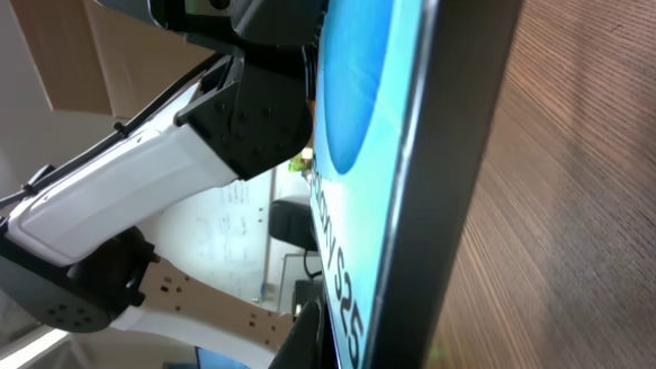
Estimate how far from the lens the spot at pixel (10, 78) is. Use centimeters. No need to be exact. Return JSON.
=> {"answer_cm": 189}
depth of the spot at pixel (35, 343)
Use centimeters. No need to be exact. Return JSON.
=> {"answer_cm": 222}
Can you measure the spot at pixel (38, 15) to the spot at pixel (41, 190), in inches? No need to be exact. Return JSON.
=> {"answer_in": 26}
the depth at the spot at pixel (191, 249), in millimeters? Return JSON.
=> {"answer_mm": 2888}
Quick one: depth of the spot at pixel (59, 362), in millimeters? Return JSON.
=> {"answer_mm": 2751}
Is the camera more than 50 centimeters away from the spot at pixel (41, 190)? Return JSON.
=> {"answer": false}
